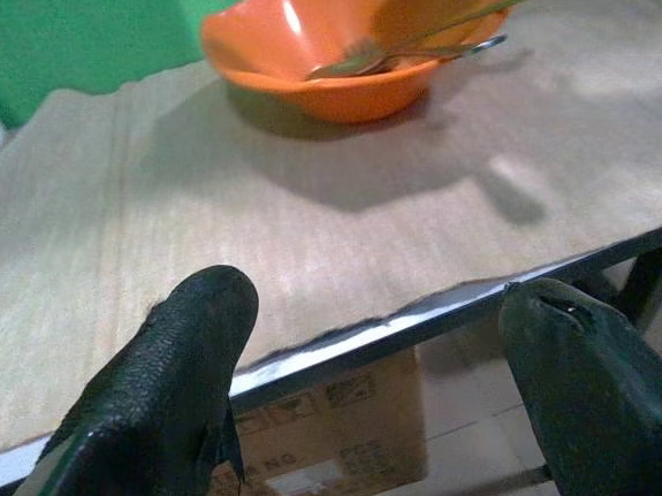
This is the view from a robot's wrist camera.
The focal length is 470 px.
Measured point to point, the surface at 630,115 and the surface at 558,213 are 8.9cm apart.
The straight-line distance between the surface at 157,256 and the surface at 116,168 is 10.6cm.
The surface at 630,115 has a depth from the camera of 26.3cm.
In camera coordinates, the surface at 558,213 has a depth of 22.7cm.
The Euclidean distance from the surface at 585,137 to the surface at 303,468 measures 55.7cm.
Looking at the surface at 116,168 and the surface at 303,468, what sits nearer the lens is the surface at 116,168.
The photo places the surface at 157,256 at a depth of 26.8cm.
